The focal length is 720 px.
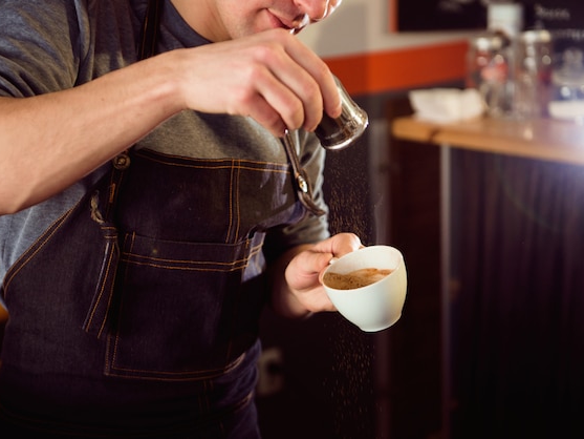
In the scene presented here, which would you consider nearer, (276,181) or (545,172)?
(276,181)

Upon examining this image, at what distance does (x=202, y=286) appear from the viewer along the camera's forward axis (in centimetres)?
126

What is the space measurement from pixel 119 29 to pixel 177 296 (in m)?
0.46

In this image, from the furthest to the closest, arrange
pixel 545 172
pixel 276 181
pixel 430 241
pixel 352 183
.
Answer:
pixel 430 241
pixel 545 172
pixel 276 181
pixel 352 183

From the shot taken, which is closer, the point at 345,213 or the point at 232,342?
the point at 345,213

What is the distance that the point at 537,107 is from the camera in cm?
297

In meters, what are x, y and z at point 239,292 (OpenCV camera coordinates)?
(-0.10, 0.14, 1.34)

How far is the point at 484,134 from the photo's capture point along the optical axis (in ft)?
8.71

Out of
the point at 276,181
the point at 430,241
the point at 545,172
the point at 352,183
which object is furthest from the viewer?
the point at 430,241

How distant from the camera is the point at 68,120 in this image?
2.86 feet

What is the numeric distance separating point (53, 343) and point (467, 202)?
2025mm

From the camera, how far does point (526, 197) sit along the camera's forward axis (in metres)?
2.64

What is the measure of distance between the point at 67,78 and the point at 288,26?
357mm

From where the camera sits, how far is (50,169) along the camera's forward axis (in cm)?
89

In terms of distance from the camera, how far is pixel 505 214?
2737mm

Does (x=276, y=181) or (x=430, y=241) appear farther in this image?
(x=430, y=241)

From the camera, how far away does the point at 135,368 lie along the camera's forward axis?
1.23 m

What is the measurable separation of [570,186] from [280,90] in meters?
1.94

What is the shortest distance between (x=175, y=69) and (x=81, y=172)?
185 mm

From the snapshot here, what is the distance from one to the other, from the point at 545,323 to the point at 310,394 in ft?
2.94

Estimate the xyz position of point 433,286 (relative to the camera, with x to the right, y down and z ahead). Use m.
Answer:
(0.60, 0.28, 3.06)

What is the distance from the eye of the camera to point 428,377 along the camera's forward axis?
2.98 metres

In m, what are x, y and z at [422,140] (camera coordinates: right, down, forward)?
(0.52, -0.32, 2.90)
